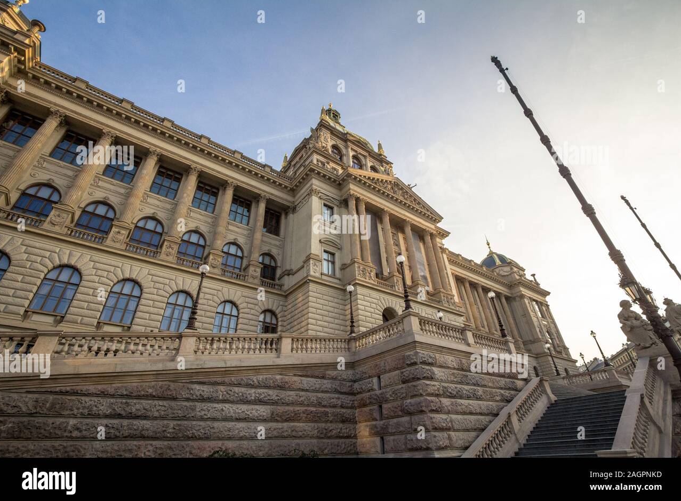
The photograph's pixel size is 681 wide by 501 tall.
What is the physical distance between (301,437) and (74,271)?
49.6 ft

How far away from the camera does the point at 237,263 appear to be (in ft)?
76.9

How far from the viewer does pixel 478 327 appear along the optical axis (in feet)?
135

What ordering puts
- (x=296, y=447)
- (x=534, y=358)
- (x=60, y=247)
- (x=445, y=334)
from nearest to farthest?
(x=296, y=447), (x=445, y=334), (x=60, y=247), (x=534, y=358)

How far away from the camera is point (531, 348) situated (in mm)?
43976

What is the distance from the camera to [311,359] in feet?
40.0

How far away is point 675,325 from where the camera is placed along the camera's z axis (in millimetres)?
15105

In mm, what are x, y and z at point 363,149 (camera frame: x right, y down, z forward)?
(2979, -12935, 39908)

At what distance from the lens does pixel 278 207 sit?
1116 inches

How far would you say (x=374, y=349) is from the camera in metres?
12.7

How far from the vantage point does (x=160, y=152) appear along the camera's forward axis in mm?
23762

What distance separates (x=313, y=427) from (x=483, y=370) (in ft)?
23.7

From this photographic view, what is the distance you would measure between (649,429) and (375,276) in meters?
16.0

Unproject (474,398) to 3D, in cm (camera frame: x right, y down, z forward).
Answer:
(505, 557, 1177)

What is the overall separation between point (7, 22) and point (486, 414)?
118 feet

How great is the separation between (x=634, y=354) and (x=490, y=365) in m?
26.9

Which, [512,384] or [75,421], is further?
[512,384]

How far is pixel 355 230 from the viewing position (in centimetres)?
2506

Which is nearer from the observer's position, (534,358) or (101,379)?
(101,379)

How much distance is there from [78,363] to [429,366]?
10.7m

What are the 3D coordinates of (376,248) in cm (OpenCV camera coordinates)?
(305, -15, 2685)
